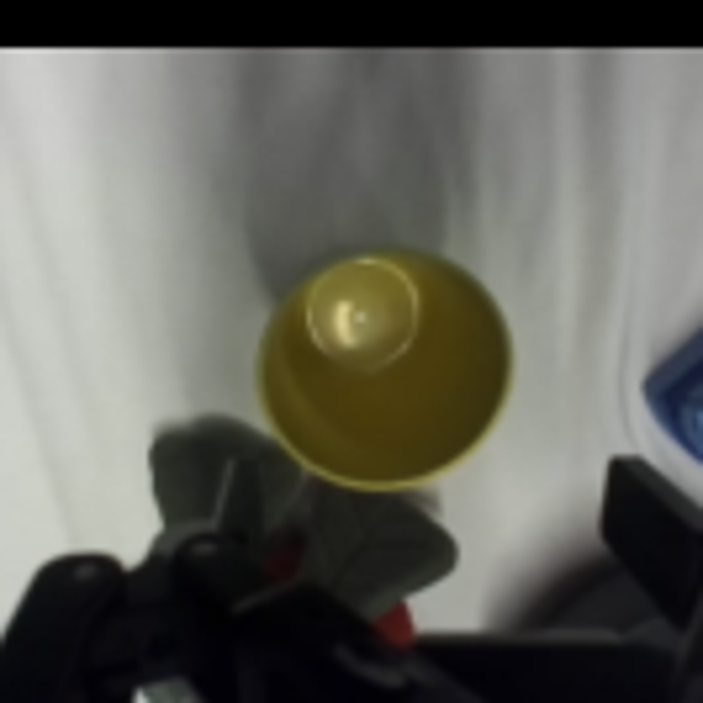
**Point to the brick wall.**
no brick wall in view

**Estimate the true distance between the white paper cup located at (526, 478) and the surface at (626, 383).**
white paper cup not visible

